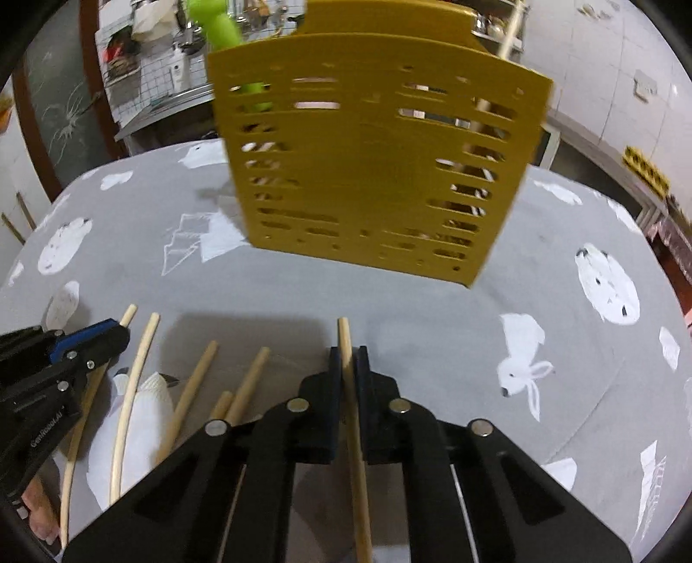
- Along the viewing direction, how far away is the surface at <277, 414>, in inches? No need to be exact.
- 3 in or so.
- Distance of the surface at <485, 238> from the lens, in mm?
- It's about 129 mm away.
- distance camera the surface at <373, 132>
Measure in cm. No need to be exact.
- Close to 10 cm.
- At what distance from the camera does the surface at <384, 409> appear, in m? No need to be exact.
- Depth: 0.07 m.
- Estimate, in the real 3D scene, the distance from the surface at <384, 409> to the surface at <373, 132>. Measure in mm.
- 105 mm
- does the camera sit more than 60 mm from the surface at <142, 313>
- Yes.
